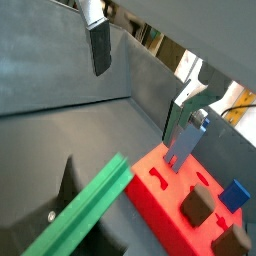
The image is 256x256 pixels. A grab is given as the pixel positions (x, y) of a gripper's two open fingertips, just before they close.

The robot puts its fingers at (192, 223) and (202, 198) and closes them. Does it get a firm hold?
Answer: Yes

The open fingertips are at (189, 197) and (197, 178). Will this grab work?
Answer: No

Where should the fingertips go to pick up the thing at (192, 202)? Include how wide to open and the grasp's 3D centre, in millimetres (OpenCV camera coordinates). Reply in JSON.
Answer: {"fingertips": [[183, 189], [209, 227]], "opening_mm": 63, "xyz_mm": [132, 111, 290]}

